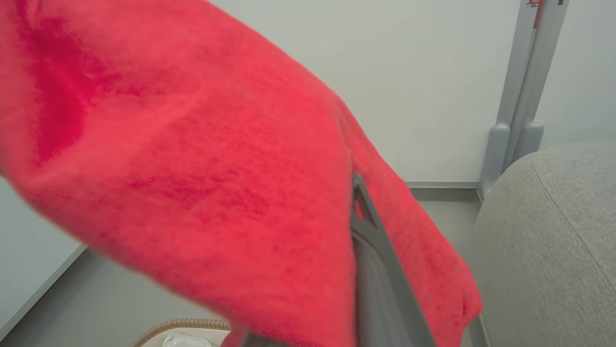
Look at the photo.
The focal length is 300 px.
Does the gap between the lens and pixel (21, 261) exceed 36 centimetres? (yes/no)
yes
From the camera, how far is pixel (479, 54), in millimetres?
The camera is 539 millimetres from pixel (479, 54).
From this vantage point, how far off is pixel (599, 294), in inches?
It's roughly 9.0 inches from the lens.
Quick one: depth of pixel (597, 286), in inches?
It's about 9.2 inches away.
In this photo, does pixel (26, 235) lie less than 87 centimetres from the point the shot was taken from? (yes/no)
yes
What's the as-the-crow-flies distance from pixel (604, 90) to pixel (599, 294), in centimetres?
Roughly 52.5 centimetres.
